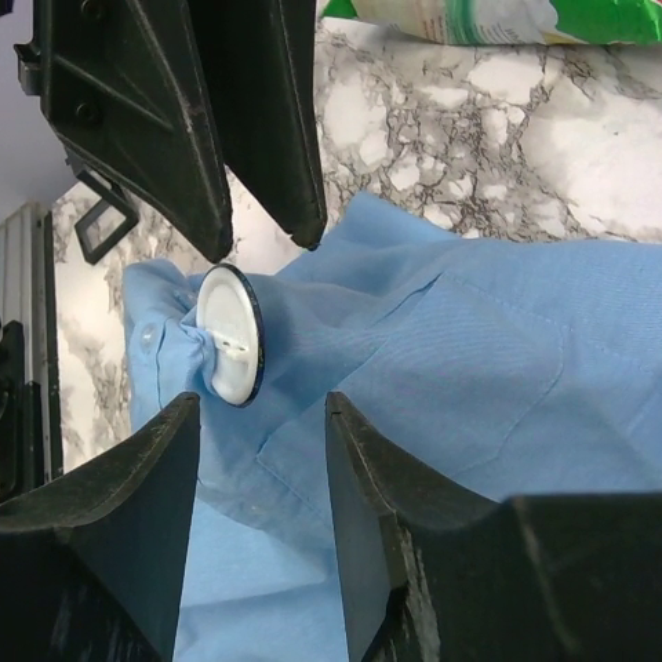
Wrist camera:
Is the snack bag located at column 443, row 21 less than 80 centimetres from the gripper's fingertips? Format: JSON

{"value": true}

